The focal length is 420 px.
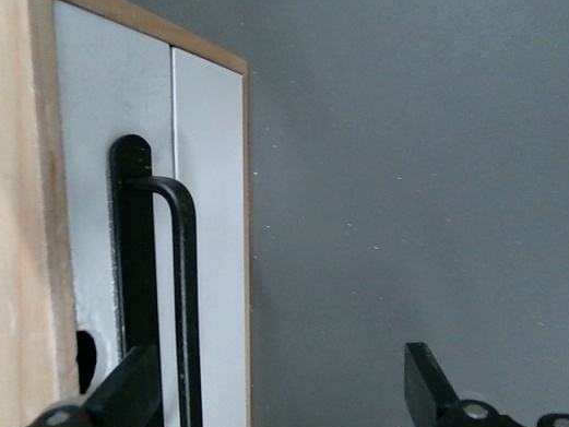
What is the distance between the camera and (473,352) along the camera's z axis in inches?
13.14

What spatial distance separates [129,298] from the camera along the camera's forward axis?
219mm

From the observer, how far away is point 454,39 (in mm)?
307

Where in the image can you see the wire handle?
[180,318]

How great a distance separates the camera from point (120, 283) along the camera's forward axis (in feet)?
0.701

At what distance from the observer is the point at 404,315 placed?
347 mm

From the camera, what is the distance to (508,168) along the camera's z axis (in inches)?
12.12

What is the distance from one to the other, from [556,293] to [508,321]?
42 mm

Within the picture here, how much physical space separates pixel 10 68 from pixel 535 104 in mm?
316

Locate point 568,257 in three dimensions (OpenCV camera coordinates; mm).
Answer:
(213, 33, 303)

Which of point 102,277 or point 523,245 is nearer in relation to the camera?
point 102,277

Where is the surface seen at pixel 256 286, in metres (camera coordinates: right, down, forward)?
(-0.025, 0.066, 0.385)

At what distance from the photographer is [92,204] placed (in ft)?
0.645

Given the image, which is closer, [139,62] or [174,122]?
[139,62]

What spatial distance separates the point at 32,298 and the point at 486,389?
1.079 feet

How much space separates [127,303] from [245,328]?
17.7 centimetres

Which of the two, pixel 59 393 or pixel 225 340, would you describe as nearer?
pixel 59 393

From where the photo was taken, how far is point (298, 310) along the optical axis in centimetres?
37.5
